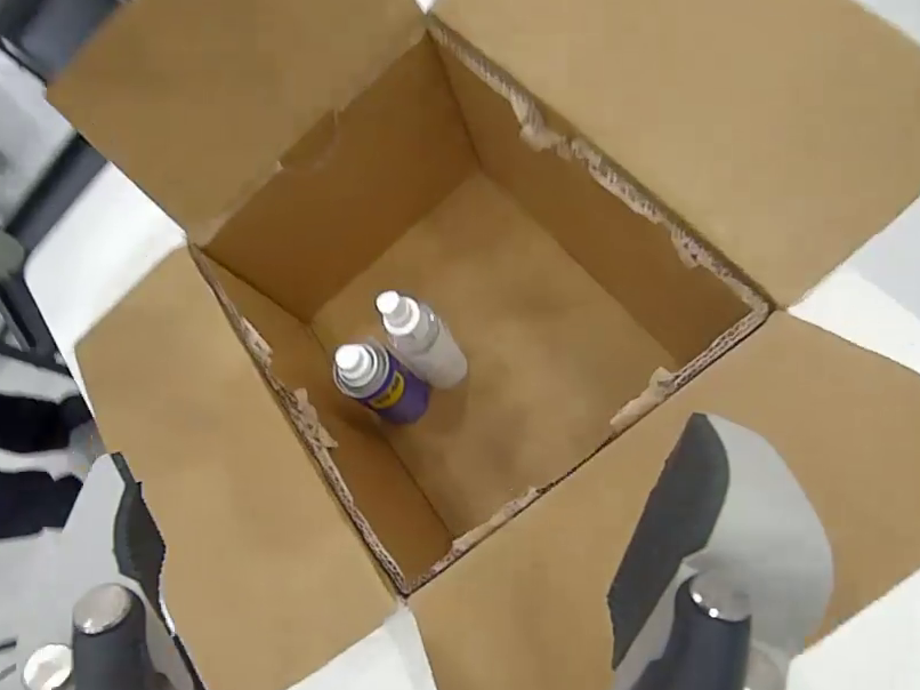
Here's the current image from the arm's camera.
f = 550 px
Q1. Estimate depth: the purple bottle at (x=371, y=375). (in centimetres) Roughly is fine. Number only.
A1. 38

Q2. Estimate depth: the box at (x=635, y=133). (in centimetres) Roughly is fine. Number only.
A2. 30

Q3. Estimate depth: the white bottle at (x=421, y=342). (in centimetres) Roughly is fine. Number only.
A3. 39

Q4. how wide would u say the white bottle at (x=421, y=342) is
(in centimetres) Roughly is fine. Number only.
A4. 4

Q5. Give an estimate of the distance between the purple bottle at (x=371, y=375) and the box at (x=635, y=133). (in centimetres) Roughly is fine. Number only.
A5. 22

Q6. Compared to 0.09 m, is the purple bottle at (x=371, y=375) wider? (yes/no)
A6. no

